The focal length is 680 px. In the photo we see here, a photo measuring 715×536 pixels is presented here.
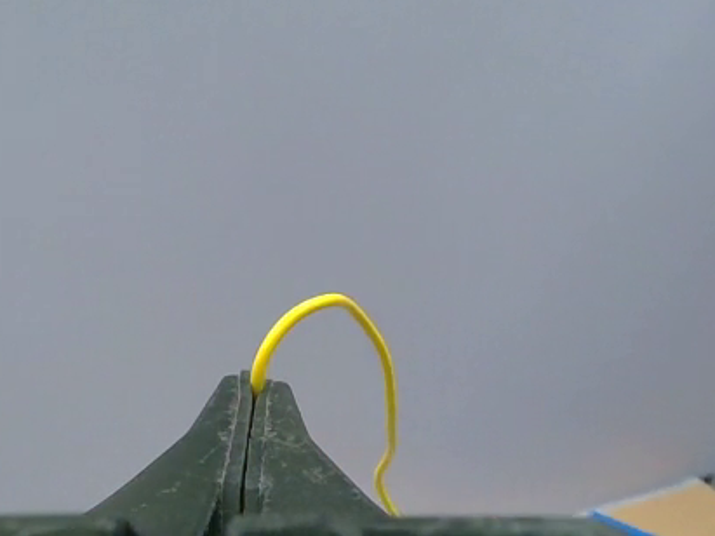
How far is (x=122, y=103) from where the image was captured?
0.556 meters

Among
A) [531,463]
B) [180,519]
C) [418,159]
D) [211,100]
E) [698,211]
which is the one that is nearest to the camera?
[180,519]

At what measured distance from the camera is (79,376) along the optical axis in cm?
62.9

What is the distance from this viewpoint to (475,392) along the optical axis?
2.703 ft

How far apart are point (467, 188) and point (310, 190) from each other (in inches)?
6.60

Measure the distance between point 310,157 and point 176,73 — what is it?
0.467 ft

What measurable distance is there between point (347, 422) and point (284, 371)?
0.109 m

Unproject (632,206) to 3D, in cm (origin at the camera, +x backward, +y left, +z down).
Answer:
(-80.2, -30.5, -6.7)

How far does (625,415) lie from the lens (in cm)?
93.3

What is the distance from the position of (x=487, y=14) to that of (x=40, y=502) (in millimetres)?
653

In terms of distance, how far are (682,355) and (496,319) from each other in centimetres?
30.2

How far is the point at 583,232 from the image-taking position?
2.595 feet

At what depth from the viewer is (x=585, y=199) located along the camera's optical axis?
2.540 ft

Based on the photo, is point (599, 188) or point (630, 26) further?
point (599, 188)

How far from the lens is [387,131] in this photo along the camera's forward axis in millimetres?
659

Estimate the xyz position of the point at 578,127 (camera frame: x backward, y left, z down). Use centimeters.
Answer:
(-73.6, -22.4, -14.2)

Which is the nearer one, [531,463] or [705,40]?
[705,40]

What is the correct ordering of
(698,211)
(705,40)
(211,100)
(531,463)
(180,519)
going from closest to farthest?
(180,519)
(211,100)
(705,40)
(698,211)
(531,463)

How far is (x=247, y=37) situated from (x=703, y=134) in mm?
522

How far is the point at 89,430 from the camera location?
655 mm

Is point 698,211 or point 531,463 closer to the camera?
point 698,211

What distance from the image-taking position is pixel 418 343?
76.6 centimetres

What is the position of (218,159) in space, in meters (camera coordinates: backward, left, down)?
(-0.607, 0.125, -0.097)
